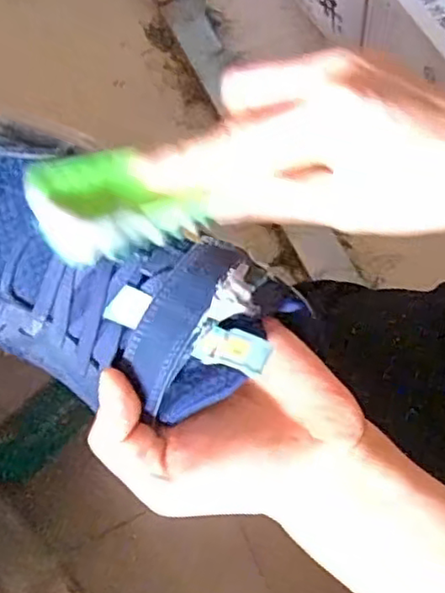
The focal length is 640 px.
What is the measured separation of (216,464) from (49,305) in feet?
0.304

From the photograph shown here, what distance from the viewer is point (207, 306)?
0.258 metres

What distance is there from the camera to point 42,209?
0.798 ft

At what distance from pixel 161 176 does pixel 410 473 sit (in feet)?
0.525

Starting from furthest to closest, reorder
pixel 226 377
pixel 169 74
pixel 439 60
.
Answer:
pixel 169 74
pixel 439 60
pixel 226 377

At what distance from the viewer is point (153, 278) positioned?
26.5cm

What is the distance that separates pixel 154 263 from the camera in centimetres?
26.8

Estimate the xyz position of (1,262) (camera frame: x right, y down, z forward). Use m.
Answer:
(-0.086, -0.013, 0.259)

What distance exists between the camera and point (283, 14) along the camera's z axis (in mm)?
1527

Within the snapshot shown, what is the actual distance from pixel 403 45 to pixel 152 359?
1006mm

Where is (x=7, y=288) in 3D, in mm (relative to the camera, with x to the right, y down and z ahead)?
(-85, -3, 260)

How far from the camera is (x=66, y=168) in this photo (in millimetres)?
257

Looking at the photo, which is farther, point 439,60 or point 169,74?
point 169,74

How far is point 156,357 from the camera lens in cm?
25.8

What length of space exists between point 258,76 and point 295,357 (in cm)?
12.0

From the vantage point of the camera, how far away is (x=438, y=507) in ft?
0.838

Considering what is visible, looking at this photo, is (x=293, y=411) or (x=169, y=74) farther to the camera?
(x=169, y=74)

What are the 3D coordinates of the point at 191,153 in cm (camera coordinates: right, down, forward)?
(-1.2, -5.8, 26.2)

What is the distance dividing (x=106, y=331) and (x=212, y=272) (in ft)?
0.164

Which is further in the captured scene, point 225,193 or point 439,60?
point 439,60

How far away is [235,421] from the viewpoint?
26.0 cm

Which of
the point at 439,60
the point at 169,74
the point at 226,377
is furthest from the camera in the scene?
the point at 169,74

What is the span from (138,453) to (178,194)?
4.14 inches
